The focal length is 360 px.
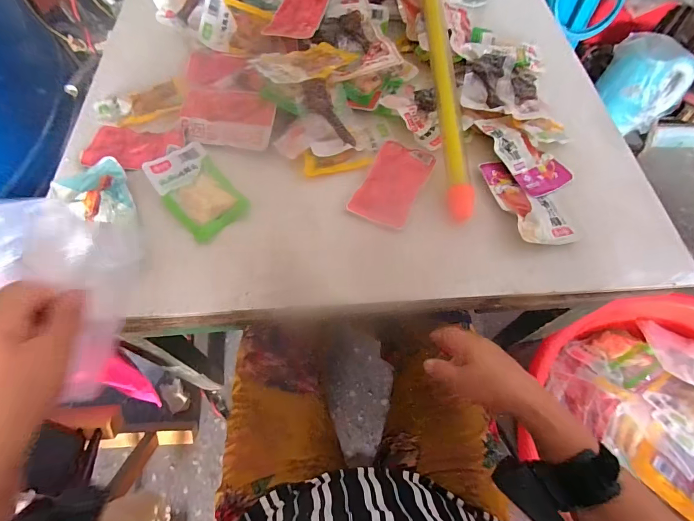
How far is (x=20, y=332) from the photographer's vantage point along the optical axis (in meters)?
0.235

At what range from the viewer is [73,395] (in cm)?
26.0

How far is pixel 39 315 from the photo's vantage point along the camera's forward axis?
246 mm

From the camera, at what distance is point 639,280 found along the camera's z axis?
42.7 centimetres

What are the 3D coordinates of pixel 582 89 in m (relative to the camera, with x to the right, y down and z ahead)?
(0.370, -0.268, 0.585)

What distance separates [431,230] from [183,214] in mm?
308

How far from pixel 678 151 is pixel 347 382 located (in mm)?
1163

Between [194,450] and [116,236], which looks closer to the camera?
[116,236]

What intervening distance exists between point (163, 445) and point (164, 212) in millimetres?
539

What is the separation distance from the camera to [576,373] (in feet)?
2.273

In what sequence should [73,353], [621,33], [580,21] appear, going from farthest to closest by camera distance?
[621,33], [580,21], [73,353]

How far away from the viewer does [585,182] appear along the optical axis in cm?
49.1

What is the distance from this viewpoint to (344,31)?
590 mm

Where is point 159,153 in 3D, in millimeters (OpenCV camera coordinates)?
(-253, -144, 500)

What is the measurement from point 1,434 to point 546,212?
1.780 ft

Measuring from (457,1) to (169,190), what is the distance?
0.574 metres

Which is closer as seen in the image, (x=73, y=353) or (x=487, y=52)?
(x=73, y=353)

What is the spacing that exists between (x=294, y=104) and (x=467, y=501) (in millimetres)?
533

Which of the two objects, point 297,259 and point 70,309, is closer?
point 70,309

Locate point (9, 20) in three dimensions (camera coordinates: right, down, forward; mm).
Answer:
(-654, -462, 729)

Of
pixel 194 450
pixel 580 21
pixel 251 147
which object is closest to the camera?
pixel 251 147

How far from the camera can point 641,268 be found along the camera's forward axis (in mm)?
431

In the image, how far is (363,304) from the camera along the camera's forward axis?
42.9 cm
